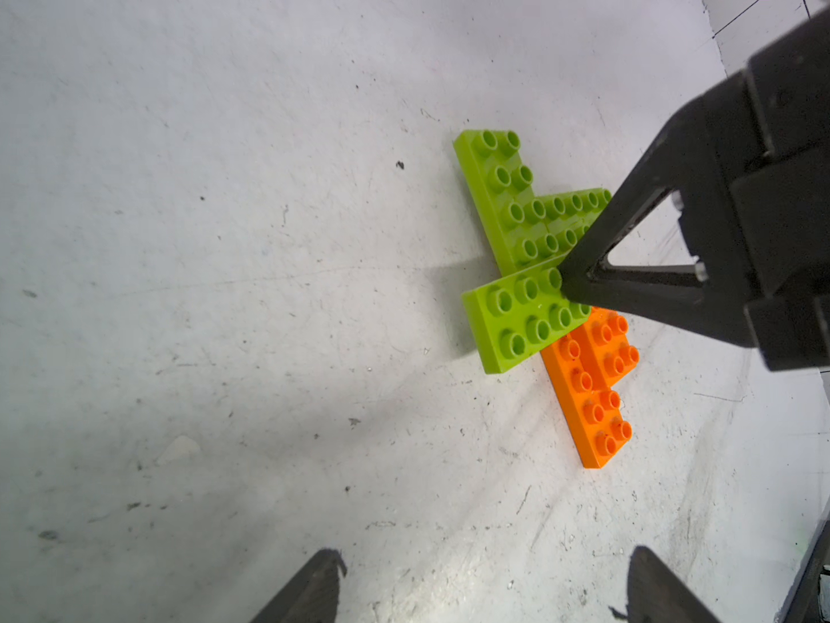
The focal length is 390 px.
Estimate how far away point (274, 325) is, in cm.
12.1
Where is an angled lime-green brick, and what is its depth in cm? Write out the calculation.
Position in the image: (519, 310)
Endpoints: (511, 274), (541, 349)
Span in the image = sqrt((541 - 511)^2 + (349 - 274)^2) = 81 px
Real span: about 3.0 cm
Distance from the camera = focal length * real span / span in the image = 390 * 3.0 / 81 = 14.4 cm
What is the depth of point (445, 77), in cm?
19.1
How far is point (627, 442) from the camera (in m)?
0.221
